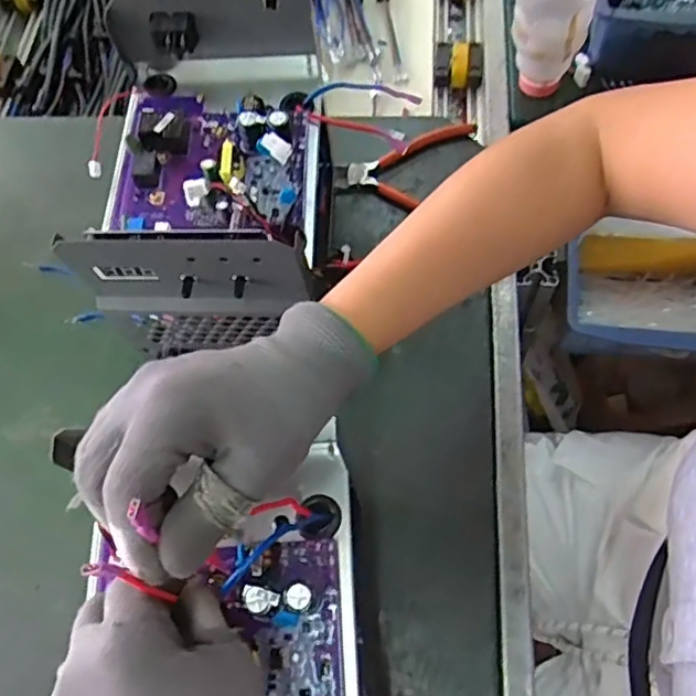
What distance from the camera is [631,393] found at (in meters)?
1.183

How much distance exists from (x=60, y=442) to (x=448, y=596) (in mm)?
300

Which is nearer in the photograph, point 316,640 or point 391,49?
point 316,640

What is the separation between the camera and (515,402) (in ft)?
1.751

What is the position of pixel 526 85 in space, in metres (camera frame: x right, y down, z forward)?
(0.177, -0.260, 0.635)

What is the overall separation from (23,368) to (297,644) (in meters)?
0.367

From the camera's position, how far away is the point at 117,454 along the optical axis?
0.268m

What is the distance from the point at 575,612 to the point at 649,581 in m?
0.109

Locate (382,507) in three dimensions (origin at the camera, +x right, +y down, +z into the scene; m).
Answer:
(0.026, 0.122, 0.496)

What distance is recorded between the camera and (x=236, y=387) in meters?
0.275

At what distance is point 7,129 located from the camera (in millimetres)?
685

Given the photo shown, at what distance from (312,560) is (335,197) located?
1.193 feet

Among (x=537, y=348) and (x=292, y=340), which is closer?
(x=292, y=340)

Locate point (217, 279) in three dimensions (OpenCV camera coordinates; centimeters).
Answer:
(-8.3, -4.4, 41.4)

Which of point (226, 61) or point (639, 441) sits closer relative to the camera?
point (226, 61)

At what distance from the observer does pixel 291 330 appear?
311 mm

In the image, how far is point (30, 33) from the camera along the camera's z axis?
805 mm

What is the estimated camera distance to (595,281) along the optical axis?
675mm

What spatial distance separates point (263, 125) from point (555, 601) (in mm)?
491

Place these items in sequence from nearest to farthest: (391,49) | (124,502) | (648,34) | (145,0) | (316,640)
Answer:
(124,502) → (316,640) → (145,0) → (648,34) → (391,49)

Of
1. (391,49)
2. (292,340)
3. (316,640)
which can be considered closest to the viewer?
(292,340)

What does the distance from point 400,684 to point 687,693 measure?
246mm

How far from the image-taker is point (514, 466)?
1.681 feet
